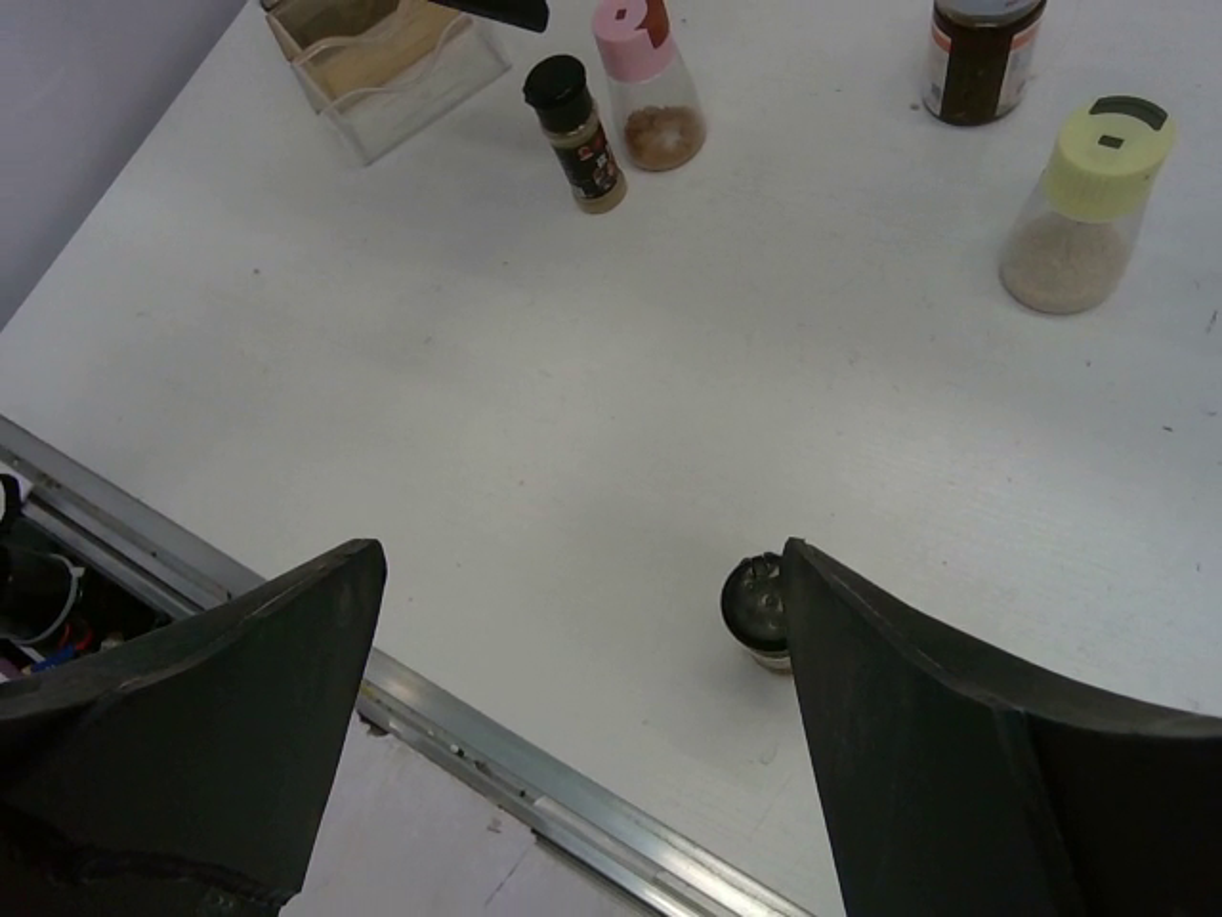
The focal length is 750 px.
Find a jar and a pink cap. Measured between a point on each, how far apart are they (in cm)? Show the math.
Jar: pixel (1066, 253), depth: about 38.5 cm
Pink cap: pixel (634, 39), depth: about 45.4 cm
Gap in the image plane: about 26.9 cm
Depth gap = 45.4 - 38.5 = 6.9 cm
Straight-line distance = sqrt(gap in the image plane^2 + depth gap^2) = sqrt(26.9^2 + 6.9^2) = 27.8 cm
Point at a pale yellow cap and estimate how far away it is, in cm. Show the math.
Position in the image: (1114, 144)
Edge pixels: (1060, 136), (1153, 180)
Size in pixels = sqrt((1153 - 1060)^2 + (180 - 136)^2) = 103 px
True size: about 4.5 cm
Depth = focal length * true size / size in pixels = 750 * 4.5 / 103 = 32.8 cm
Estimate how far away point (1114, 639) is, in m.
0.360
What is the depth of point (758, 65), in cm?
55.5
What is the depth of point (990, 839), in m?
0.068
